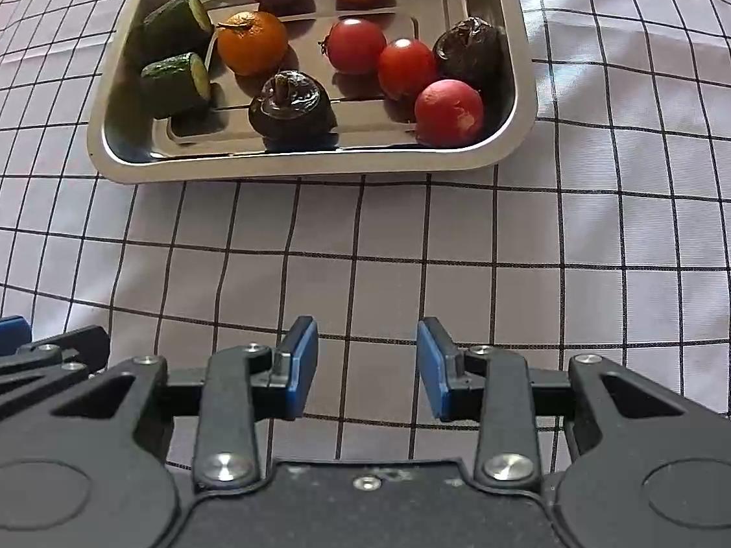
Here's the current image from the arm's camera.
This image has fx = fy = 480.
Q1. Width across the small round red tomato at (407, 67), please.
A1. Approximately 3.2 centimetres

